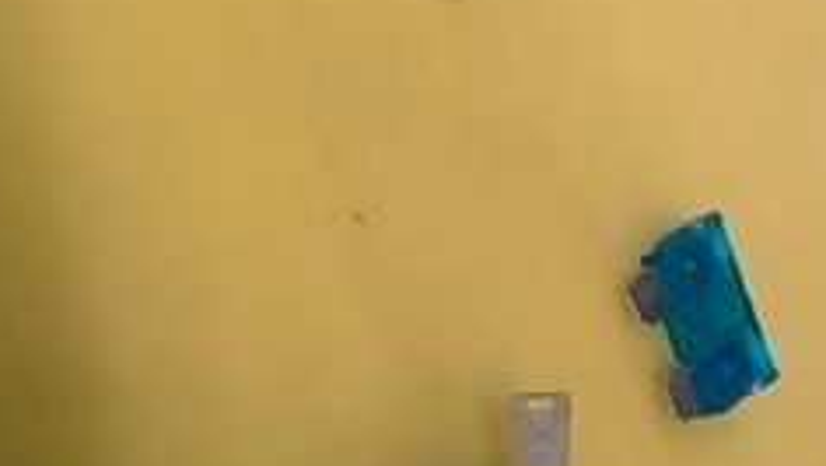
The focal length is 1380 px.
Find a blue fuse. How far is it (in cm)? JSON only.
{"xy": [691, 292], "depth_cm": 13.5}
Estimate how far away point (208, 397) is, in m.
0.09
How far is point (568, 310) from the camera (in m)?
0.12
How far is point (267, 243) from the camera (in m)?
0.10
